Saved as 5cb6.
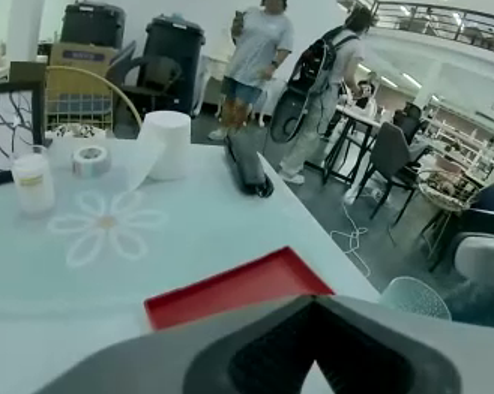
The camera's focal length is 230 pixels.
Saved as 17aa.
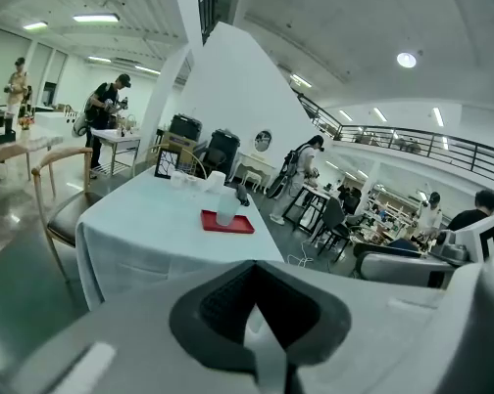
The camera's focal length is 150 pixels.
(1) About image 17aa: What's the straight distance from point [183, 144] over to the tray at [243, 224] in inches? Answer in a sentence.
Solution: The distance separating point [183, 144] and the tray at [243, 224] is roughly 89.4 inches.
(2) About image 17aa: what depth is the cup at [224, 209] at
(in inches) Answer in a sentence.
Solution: Measured from the camera, the cup at [224, 209] is 20.2 inches away.
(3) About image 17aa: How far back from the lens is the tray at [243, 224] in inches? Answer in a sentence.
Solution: The depth of the tray at [243, 224] is 23.3 inches.
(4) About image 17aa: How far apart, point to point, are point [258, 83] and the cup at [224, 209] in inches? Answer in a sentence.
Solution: The distance from point [258, 83] to the cup at [224, 209] is 138.1 inches.
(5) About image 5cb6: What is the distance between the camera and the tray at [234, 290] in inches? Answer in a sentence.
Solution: The distance between the lens and the tray at [234, 290] is 10.2 inches.
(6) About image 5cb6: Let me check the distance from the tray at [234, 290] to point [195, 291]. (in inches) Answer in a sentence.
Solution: From the tray at [234, 290] to point [195, 291] it is 1.7 inches.
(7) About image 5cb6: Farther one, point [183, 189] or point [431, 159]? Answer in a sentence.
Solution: In terms of distance to the camera, between point [183, 189] and point [431, 159] the larger belongs to point [431, 159].
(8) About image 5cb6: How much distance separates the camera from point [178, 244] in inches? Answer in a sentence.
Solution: The scene depth at point [178, 244] is 11.8 inches.
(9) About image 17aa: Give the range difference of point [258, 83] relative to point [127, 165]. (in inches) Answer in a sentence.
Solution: The front-to-back separation from point [127, 165] back to point [258, 83] is 27.2 inches.
